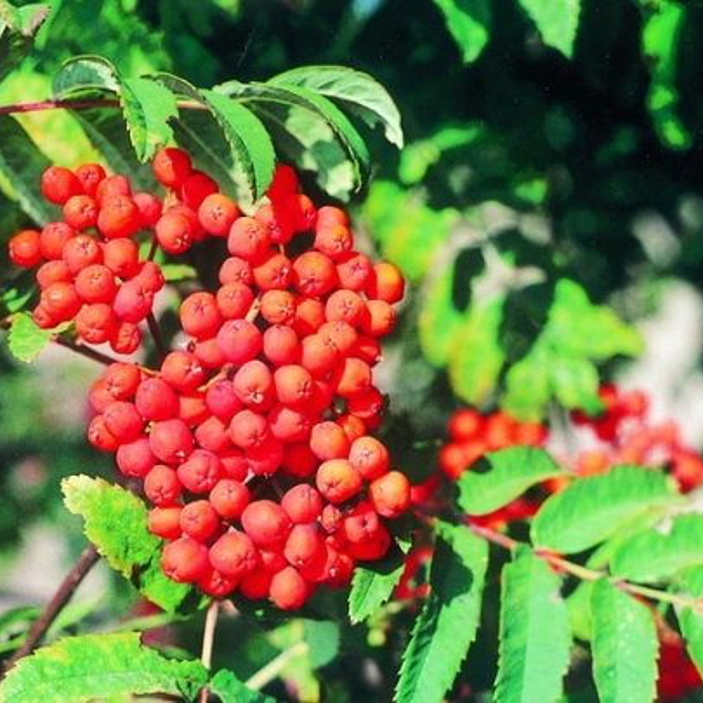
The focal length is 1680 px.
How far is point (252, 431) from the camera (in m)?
0.34
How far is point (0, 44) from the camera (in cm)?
35.1
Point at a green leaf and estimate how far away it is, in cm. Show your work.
Pixel: (601, 507)
Edge pixels: (532, 535), (669, 483)
Apparent size = sqrt((669 - 532)**2 + (535 - 483)**2) = 147 px
True size ~ 3.4 cm
Depth = focal length * true size / apparent size = 1680 * 3.4 / 147 = 38.9 cm
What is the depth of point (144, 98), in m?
0.33
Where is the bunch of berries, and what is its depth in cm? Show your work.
Pixel: (235, 374)
Edge pixels: (120, 176), (339, 585)
Apparent size = sqrt((339 - 120)**2 + (585 - 176)**2) = 464 px
True size ~ 9.7 cm
Depth = focal length * true size / apparent size = 1680 * 9.7 / 464 = 35.1 cm
